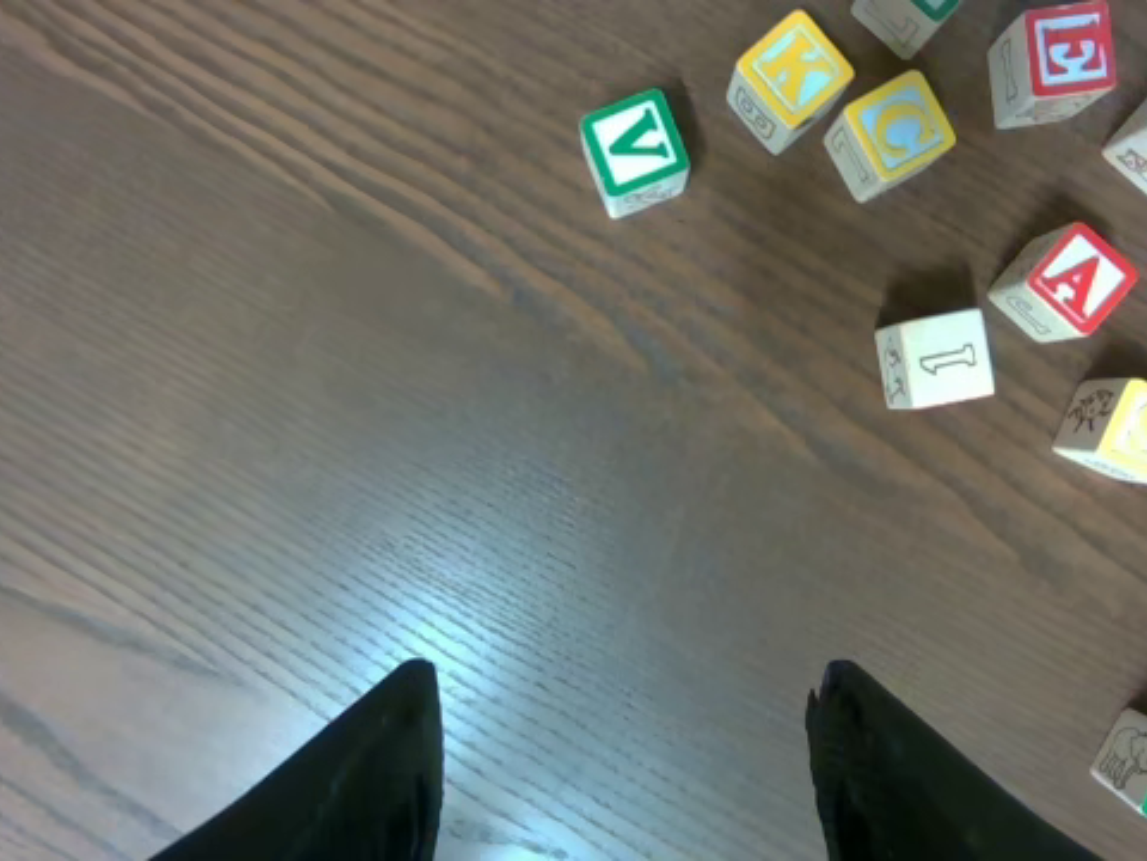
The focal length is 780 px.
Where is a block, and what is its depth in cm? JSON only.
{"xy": [792, 75], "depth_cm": 26.3}
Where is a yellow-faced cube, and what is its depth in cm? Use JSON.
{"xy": [1131, 426], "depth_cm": 26.5}
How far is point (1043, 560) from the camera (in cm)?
29.7
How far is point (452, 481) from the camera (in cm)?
29.9
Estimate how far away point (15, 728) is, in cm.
30.5
